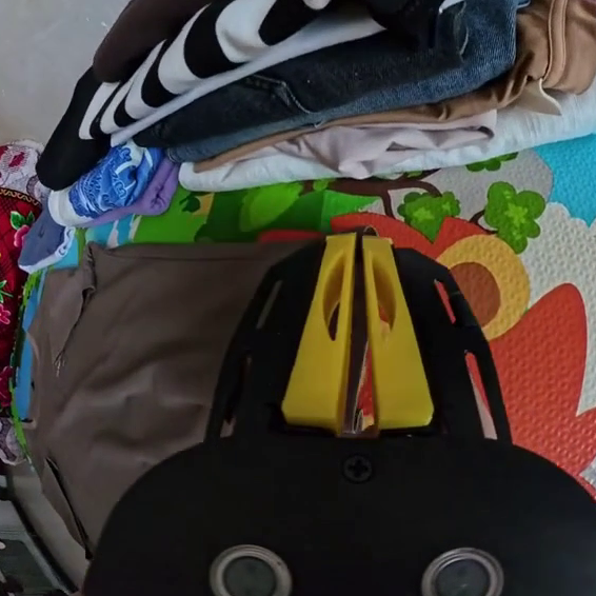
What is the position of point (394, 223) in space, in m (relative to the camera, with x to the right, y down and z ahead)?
(0.088, -0.067, 0.256)

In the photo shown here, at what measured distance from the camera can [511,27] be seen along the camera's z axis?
103 mm

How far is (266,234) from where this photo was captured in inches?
13.19

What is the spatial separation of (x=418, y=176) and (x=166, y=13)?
28.8cm

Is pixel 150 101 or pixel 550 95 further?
pixel 150 101

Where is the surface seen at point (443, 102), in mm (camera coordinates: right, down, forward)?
(111, -152, 178)

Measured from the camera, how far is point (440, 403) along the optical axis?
0.062 meters

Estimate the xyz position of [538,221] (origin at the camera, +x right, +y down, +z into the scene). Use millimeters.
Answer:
(196, -56, 183)

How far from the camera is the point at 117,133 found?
0.298 metres

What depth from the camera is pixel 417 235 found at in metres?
0.242

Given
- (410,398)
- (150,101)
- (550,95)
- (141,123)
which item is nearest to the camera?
(410,398)

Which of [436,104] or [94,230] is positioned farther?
[94,230]

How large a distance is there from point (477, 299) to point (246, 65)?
0.803 ft

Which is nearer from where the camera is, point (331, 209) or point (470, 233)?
point (470, 233)

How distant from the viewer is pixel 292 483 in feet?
0.167

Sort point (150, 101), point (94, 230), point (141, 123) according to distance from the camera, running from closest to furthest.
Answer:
point (150, 101) < point (141, 123) < point (94, 230)

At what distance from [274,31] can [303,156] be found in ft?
0.521

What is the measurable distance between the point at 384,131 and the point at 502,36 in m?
0.120

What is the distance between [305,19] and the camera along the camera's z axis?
0.104 m

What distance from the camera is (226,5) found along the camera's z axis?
126mm

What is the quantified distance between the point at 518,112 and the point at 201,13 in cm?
26.0

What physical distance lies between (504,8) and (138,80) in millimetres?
319

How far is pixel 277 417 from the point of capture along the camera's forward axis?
6.8 cm
